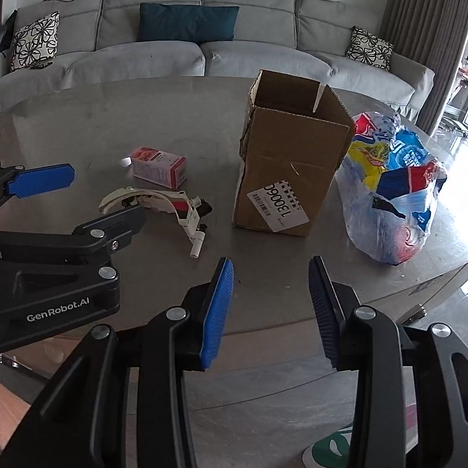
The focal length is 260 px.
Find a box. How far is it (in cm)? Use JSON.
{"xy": [293, 154], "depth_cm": 19.2}
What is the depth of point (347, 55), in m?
1.796
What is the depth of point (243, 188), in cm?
21.5
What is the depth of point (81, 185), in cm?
25.8
